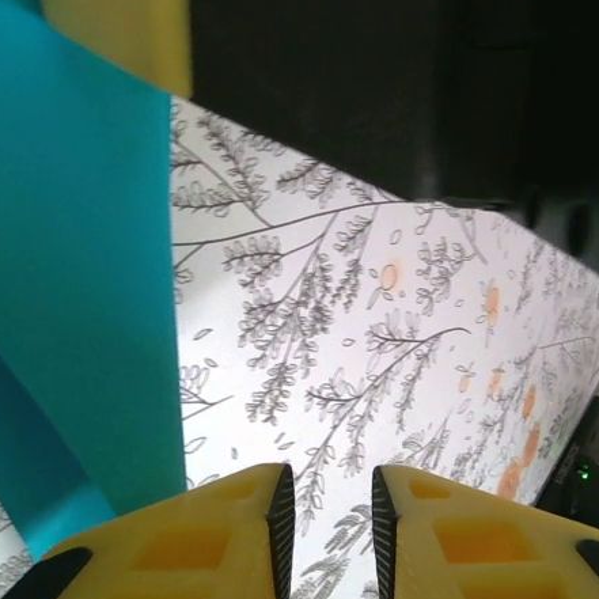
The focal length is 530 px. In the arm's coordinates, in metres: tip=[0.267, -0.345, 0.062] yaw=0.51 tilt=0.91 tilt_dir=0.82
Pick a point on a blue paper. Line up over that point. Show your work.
Blue paper: pixel (34, 239)
Where the gripper would land: (184, 421)
Error right in the picture ≈ -0.028 m
Error up in the picture ≈ 0.044 m
Picture right, in the arm's axes = (cos(yaw), sin(yaw)) = (cos(0.51), sin(0.51)) = (0.873, 0.488)
Picture up, in the arm's axes = (-sin(yaw), cos(yaw)) = (-0.488, 0.873)
Move = error right × picture right + error up × picture up = -0.028 × (0.873, 0.488) + 0.044 × (-0.488, 0.873) = (-0.046, 0.025) m
Goal = tip + move = (0.267, -0.345) + (-0.046, 0.025) = (0.221, -0.320) m
Length of the move = √((-0.046)² + 0.025²) = 0.052 m
Lined up to begin with (within 0.02 m)? 0.052 ≥ 0.02, so no
